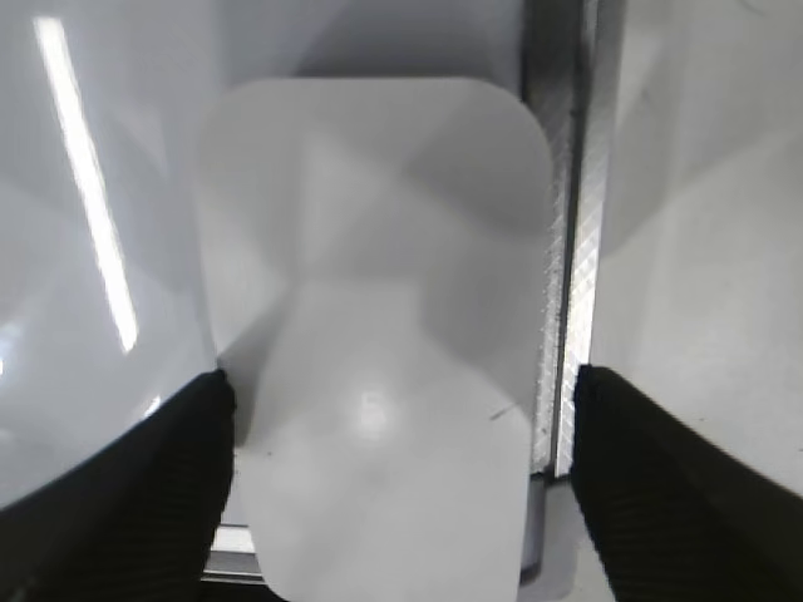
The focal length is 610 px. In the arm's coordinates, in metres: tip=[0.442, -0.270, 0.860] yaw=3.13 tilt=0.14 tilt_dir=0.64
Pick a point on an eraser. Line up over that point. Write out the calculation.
Eraser: at (377, 339)
Going straight down, the gripper lands at: (398, 407)
Offset right in the image ~ -0.004 m
Offset up in the image ~ 0.017 m
Image right, in the arm's axes = (cos(yaw), sin(yaw)) = (cos(3.13), sin(3.13)) = (-1.000, 0.012)
Image up, in the arm's axes = (-sin(yaw), cos(yaw)) = (-0.012, -1.000)
Move = offset right * image right + offset up * image up = -0.004 * (-1.000, 0.012) + 0.017 * (-0.012, -1.000) = (0.004, -0.017) m
New position = tip + move = (0.442, -0.270) + (0.004, -0.017) = (0.446, -0.287) m
Length of the move = sqrt(0.004**2 + (-0.017)**2) = 0.017 m
Lined up already (within 0.02 m)? 0.017 < 0.02, so yes
